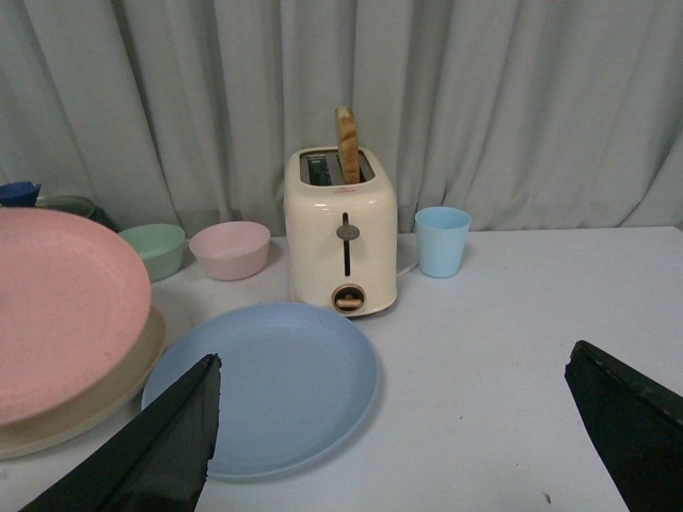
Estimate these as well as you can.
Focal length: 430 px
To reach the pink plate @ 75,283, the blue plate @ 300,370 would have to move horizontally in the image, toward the left.
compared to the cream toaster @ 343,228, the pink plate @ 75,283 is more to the left in this shot.
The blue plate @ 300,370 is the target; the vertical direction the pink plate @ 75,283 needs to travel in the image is down.
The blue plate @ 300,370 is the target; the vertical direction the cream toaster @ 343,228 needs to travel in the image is down.
